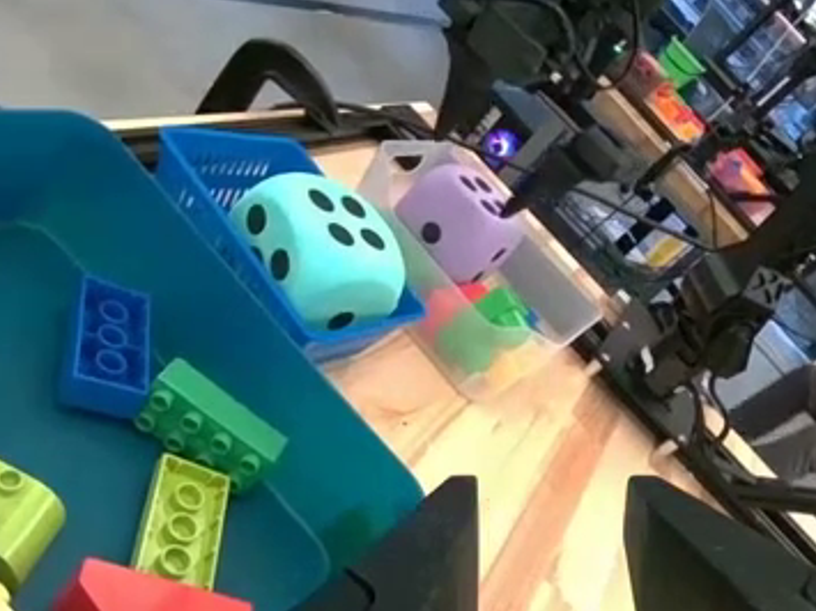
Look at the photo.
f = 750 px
### Need to know the nearer one: the blue basket at x=247, y=161 or the green brick at x=205, y=428. Reply in plain English.
Of the green brick at x=205, y=428 and the blue basket at x=247, y=161, the one nearer the lens is the green brick.

### Jaw opening for the green brick at x=205, y=428? Reply in plain English.
The green brick at x=205, y=428 has a width of 1.4 in.

### How much length does the green brick at x=205, y=428 have? Reply in plain English.
At its longest, the green brick at x=205, y=428 measures roughly 2.4 in.

